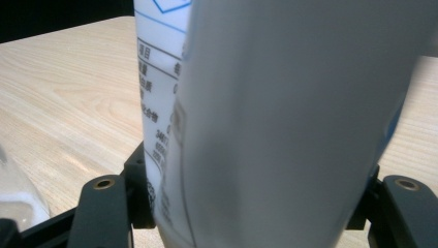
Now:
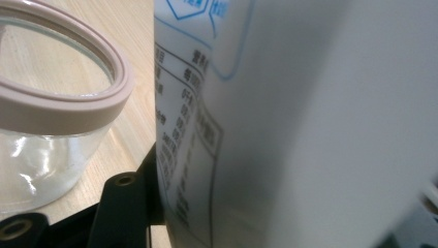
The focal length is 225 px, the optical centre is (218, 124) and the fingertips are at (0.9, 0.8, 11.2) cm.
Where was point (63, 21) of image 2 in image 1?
out of view
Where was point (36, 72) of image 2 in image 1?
out of view
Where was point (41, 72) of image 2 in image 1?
out of view
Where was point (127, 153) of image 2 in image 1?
[88, 163]
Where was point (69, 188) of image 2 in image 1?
out of view
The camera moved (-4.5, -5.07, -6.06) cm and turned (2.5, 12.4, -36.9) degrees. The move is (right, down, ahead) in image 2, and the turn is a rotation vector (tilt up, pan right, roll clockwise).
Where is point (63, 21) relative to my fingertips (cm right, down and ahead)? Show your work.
Same point in image 1: out of view, so can't triangulate
Depth ≈ 11.9 cm
Right of the camera ≈ -8.3 cm
Down from the camera ≈ -5.6 cm
Offset = (right, down, depth) − fingertips = (-8.3, -5.6, 11.9) − (0.9, 0.8, 11.2) = (-9.2, -6.4, 0.7) cm
Between the fingers? no
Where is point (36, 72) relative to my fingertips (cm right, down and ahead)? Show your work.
Same point in image 1: out of view, so can't triangulate
Depth ≈ 19.2 cm
Right of the camera ≈ -15.7 cm
Down from the camera ≈ -4.5 cm
Offset = (right, down, depth) − fingertips = (-15.7, -4.5, 19.2) − (0.9, 0.8, 11.2) = (-16.6, -5.3, 8.0) cm
Between the fingers? no
